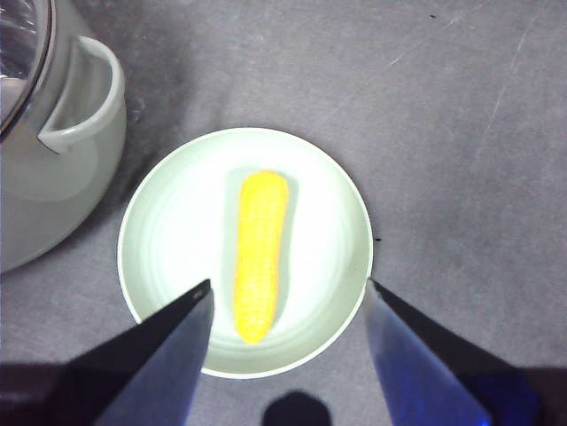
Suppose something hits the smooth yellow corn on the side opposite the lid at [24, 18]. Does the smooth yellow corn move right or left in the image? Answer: left
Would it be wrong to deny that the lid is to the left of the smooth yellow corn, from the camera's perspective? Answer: yes
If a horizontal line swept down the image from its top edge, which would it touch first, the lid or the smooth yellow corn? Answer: the lid
